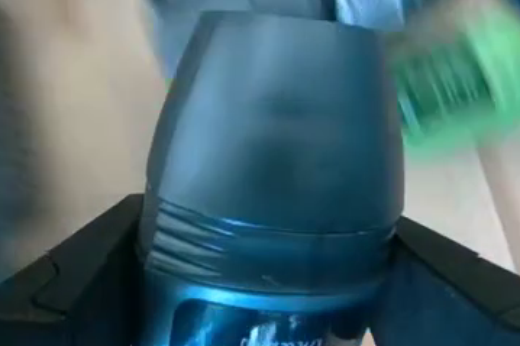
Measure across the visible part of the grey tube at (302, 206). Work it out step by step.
True span ≈ 4.3 cm
Edge pixels: (145, 199), (401, 211)
Span in pixels = sqrt((401 - 145)^2 + (211 - 199)^2) = 256 px
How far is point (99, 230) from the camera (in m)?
0.085
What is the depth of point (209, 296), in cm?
7.0
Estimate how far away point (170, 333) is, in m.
0.074
